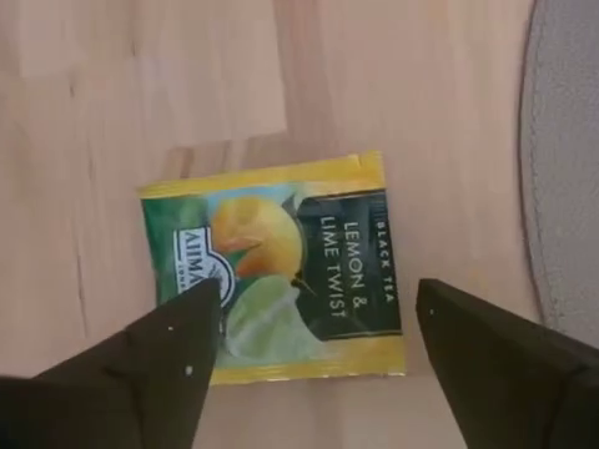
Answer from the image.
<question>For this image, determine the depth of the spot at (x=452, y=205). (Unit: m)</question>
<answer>About 0.121 m.</answer>
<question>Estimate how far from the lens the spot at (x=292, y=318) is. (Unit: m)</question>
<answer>Around 0.119 m.</answer>
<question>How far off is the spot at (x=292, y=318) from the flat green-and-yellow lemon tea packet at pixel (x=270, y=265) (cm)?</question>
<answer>My estimate is 1.7 cm.</answer>
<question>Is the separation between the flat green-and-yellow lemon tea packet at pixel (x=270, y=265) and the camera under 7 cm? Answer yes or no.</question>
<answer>No</answer>
